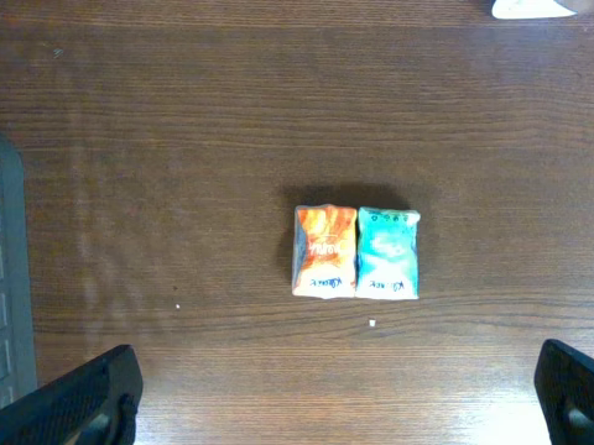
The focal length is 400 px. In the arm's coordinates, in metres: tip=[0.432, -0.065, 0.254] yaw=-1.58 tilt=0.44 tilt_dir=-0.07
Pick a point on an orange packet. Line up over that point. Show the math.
Orange packet: pixel (324, 236)
Spot straight below the gripper: (332, 259)
Offset right in the image ≈ -0.006 m
Offset up in the image ≈ 0.018 m
Image right, in the arm's axes = (cos(yaw), sin(yaw)) = (cos(-1.58), sin(-1.58)) = (-0.009, -1.000)
Image up, in the arm's axes = (-sin(yaw), cos(yaw)) = (1.000, -0.009)
Move = offset right × image right + offset up × image up = -0.006 × (-0.009, -1.000) + 0.018 × (1.000, -0.009) = (0.018, 0.006) m
Goal = tip + move = (0.432, -0.065) + (0.018, 0.006) = (0.450, -0.059) m
Length of the move = √(0.018² + 0.006²) = 0.019 m
Lined up before the move (within 0.02 m)? 0.019 < 0.02, so yes
